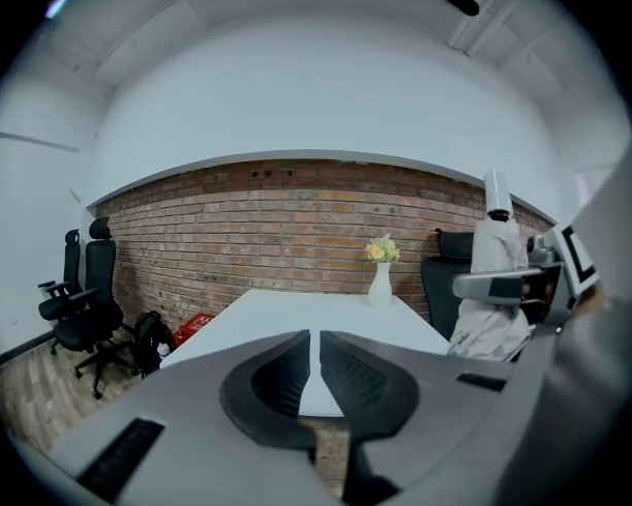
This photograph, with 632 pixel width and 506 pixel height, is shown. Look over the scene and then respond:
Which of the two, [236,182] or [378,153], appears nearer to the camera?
[378,153]

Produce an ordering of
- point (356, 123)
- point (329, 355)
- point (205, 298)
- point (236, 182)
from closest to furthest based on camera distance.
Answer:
point (329, 355) < point (356, 123) < point (236, 182) < point (205, 298)

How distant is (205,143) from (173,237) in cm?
63.6

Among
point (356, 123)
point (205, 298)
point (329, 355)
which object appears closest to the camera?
point (329, 355)

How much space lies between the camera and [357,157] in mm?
654

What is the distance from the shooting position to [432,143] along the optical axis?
22.59 inches

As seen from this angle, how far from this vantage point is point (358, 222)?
771 millimetres

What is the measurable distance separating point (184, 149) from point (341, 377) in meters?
1.107

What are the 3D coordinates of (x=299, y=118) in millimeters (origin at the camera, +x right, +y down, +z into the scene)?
(-72, -611, 579)

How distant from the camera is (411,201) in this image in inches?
29.44

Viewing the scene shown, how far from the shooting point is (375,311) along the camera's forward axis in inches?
24.34

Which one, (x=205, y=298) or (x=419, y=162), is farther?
(x=205, y=298)

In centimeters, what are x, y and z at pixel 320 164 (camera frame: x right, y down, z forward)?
(2.2, -45.7, 74.0)

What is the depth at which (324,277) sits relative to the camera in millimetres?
810

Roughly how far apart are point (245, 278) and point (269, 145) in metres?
0.692

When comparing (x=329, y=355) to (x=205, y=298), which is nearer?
(x=329, y=355)

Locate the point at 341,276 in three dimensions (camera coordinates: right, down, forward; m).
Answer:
(0.136, 0.125, 0.806)

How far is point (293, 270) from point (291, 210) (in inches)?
12.26

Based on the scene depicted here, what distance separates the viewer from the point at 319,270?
2.644 feet

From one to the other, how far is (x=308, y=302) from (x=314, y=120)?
2.741 feet

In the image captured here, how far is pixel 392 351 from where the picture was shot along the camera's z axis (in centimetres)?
7.3

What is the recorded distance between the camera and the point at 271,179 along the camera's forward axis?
0.758 metres

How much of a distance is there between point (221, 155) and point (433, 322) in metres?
1.279
